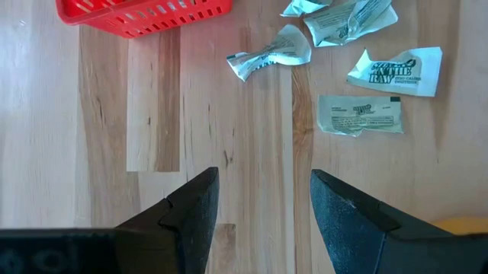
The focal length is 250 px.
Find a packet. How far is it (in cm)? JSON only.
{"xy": [406, 75], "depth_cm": 17.9}
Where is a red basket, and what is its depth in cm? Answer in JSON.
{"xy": [131, 18], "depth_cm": 16.1}
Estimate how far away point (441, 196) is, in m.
0.175
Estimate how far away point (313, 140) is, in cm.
18.5
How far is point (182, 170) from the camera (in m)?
0.192
